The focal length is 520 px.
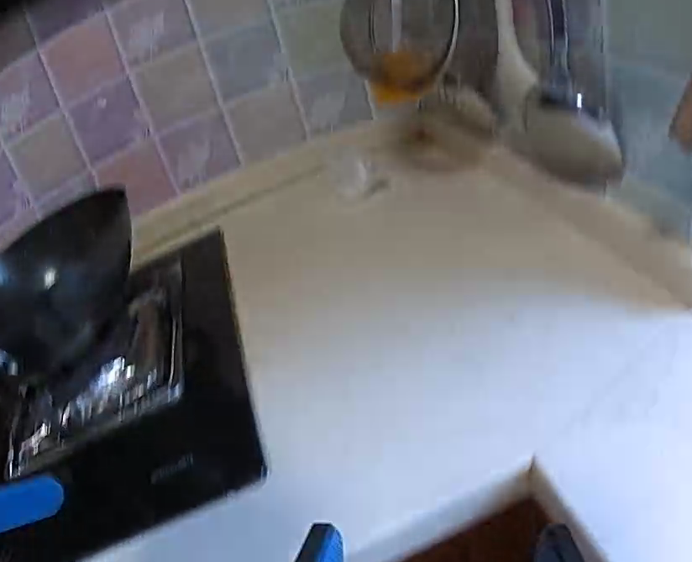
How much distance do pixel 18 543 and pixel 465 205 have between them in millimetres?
542

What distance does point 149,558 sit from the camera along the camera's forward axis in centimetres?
29.2

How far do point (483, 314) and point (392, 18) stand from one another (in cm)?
28.2

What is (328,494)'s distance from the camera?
29.5cm

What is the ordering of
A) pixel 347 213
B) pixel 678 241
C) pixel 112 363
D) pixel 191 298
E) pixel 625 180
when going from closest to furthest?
pixel 678 241 < pixel 625 180 < pixel 112 363 < pixel 191 298 < pixel 347 213

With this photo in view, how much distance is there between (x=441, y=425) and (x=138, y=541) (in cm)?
22.7

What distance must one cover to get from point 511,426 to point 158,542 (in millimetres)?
249

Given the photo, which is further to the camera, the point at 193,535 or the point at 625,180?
the point at 625,180

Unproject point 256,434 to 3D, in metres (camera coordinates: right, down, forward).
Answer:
(-0.065, 0.105, 0.350)

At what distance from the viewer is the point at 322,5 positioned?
2.065ft

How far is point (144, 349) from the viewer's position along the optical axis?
0.466 meters

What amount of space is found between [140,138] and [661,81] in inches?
23.81

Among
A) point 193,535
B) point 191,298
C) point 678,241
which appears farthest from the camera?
point 191,298

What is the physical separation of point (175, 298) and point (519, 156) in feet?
1.271

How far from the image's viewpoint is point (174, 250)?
2.128ft

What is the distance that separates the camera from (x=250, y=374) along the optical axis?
0.411 metres

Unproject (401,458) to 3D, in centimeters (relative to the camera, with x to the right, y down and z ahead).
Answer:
(3.3, 10.9, 30.3)

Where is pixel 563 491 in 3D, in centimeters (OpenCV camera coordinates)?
(12.0, 11.4, 24.9)

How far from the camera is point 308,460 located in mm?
321

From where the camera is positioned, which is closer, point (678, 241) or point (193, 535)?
point (193, 535)

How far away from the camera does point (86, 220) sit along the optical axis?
1.662 feet

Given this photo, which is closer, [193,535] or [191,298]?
[193,535]

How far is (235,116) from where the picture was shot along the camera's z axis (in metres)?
0.675
